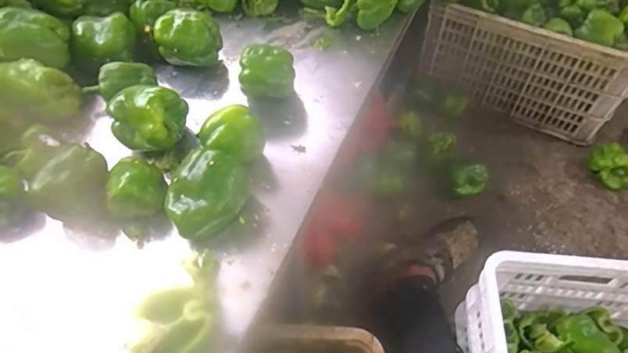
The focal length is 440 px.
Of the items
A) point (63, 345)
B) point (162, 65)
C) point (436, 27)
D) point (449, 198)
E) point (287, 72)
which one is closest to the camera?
point (63, 345)

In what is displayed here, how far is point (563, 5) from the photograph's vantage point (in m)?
1.061

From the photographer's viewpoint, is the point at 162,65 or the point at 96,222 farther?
the point at 162,65

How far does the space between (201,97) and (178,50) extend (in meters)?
0.084

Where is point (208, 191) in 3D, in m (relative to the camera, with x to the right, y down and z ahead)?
(-0.132, 0.019, 0.551)

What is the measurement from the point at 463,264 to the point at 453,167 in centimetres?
22.6

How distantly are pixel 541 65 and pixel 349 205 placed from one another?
0.618 meters

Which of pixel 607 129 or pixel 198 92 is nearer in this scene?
pixel 198 92

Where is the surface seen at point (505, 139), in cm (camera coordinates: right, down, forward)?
(52.3, -10.1, 120.2)

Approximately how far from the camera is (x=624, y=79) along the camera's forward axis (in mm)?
1006

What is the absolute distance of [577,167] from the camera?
1.150 m

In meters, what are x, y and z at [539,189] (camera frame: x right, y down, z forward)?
(0.565, 0.032, 1.107)

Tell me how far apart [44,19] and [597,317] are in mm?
1026

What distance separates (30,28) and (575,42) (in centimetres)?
108.3

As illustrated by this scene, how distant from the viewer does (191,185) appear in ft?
1.816

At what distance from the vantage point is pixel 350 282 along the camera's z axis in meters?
0.898

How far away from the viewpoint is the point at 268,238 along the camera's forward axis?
22.59 inches

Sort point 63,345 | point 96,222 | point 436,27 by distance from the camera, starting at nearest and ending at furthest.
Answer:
point 63,345 → point 96,222 → point 436,27

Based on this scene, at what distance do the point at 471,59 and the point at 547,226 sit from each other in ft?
1.541

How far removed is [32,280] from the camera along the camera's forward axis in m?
0.543

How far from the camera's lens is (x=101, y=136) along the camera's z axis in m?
0.694

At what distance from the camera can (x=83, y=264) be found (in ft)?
1.833

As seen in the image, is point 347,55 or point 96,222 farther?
point 347,55
